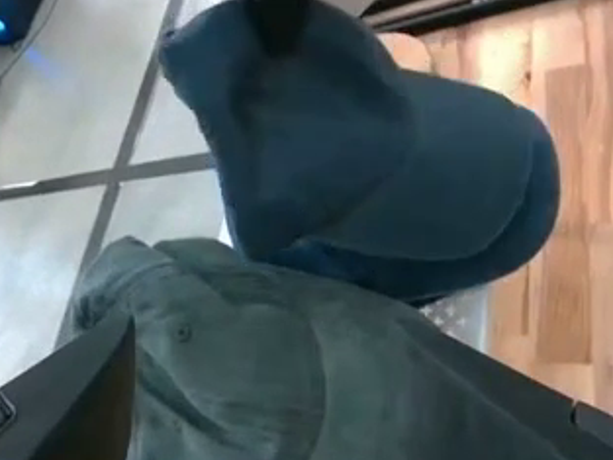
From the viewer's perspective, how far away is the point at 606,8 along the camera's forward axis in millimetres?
672

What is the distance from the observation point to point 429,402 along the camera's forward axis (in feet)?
0.315

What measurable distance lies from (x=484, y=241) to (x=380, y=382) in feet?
0.390

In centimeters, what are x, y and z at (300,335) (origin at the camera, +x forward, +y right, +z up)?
(33.5, -0.4, -5.6)

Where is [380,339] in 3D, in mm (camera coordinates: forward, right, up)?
(352, 39, -60)

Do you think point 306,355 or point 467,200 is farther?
point 467,200

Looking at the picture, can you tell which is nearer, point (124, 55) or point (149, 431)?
point (149, 431)

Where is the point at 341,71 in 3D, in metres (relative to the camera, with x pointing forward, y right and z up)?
(0.337, 0.017, 0.082)

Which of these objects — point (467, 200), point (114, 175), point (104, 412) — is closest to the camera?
point (104, 412)

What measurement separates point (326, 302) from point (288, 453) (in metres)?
0.087

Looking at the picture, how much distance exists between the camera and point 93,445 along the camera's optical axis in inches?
3.00

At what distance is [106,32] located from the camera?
314.6 centimetres

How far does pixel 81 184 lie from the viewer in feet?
8.396

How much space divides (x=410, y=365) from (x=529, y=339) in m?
0.471

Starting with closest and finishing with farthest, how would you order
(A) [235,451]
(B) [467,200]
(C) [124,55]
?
(A) [235,451] → (B) [467,200] → (C) [124,55]

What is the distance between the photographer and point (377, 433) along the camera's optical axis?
0.328 metres

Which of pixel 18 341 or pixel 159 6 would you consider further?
pixel 159 6

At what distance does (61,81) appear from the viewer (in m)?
3.109

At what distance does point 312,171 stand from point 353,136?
0.030 m

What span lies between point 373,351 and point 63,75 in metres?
3.187

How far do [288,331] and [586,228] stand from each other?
34.1 cm

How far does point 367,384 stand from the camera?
1.103 ft

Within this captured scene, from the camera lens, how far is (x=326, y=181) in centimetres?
34.6
